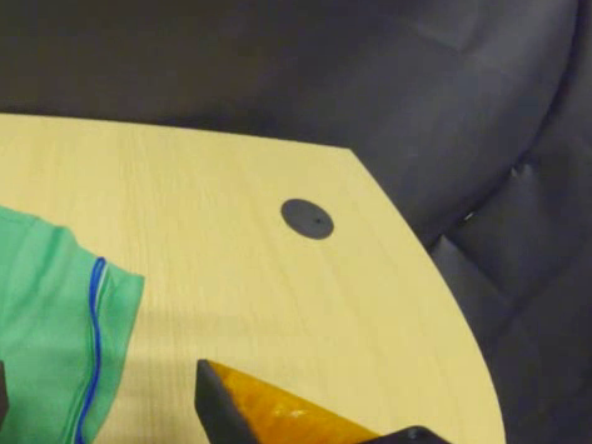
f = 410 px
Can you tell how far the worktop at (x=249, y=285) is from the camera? 28.7 cm.
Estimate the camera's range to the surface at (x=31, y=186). 26.4 cm.
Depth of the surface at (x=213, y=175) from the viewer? 37.5 cm.
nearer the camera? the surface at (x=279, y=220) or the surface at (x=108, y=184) The surface at (x=108, y=184).
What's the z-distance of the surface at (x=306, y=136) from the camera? 51.2 cm.
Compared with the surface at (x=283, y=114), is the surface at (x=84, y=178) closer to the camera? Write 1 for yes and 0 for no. 1
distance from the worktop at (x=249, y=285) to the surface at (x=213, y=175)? 14.2 cm.
